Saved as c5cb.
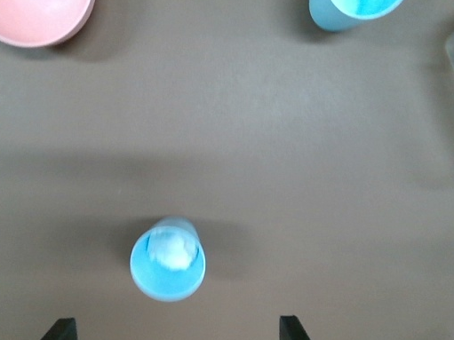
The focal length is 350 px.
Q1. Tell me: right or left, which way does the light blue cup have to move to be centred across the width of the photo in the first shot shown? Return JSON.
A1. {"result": "left"}

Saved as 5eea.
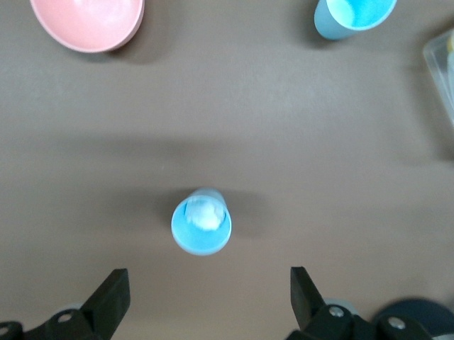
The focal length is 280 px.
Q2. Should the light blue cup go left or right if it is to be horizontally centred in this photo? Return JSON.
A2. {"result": "left"}

